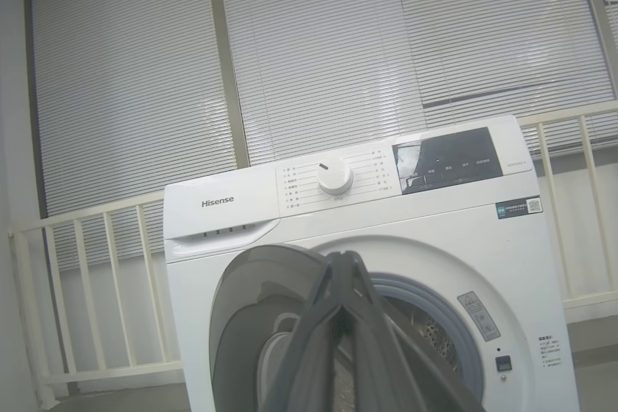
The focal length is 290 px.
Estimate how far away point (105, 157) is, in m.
1.330
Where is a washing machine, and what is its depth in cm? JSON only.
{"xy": [420, 199], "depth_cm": 41.3}
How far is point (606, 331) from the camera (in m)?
1.106
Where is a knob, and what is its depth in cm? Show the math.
Position in the image: (334, 170)
Edge pixels: (317, 176), (352, 176)
Size in the image = 352 - 317 = 35 px
Physical size ≈ 5.1 cm
Distance from the camera = focal length × physical size / size in the image = 290 × 5.1 / 35 = 42.3 cm
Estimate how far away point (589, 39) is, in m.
1.147
